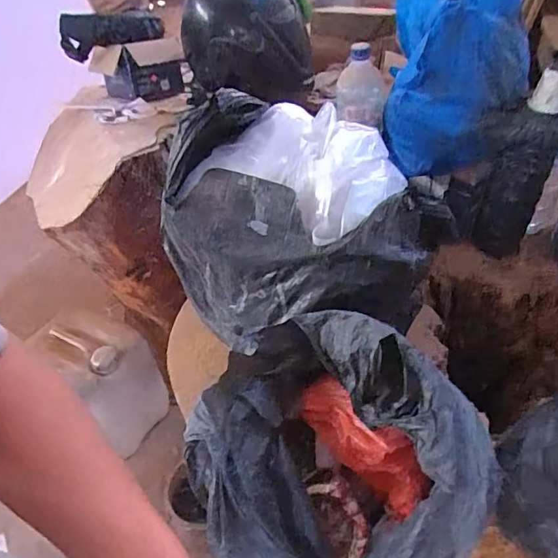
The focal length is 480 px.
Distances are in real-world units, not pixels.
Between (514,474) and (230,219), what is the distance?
449 mm

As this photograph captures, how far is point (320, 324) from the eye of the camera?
1.844 ft

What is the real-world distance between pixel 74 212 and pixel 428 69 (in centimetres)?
68.5

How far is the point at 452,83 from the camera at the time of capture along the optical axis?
684 mm

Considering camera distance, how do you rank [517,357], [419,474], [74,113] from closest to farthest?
1. [419,474]
2. [517,357]
3. [74,113]

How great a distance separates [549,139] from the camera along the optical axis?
70.0 cm

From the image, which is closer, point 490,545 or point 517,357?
point 490,545

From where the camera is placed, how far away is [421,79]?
2.254 ft

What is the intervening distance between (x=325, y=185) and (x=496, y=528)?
465mm

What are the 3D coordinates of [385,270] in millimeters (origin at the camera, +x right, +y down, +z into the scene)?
(124, -10, 564)

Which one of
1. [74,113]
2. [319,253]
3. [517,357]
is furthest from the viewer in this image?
[74,113]

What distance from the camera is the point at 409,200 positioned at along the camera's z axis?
0.559 metres

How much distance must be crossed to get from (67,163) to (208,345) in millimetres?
610

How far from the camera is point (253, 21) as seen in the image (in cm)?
97.3

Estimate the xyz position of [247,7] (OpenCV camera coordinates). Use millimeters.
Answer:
(-63, -556, 993)

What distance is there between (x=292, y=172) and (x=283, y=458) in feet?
1.122

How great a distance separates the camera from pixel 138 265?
1.153 meters

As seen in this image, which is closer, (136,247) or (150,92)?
(136,247)

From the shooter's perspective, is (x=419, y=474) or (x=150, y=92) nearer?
(x=419, y=474)

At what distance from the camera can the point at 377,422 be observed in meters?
0.513

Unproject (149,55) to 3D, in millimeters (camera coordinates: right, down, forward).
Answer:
(-337, -583, 1271)

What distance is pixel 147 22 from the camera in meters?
1.100

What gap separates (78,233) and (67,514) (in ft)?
2.552
